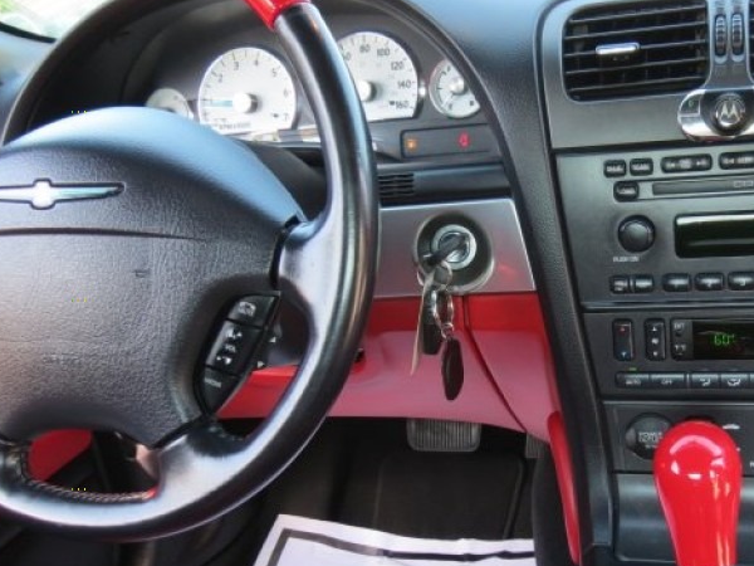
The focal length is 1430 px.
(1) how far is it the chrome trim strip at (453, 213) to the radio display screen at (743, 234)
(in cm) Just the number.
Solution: 22.8
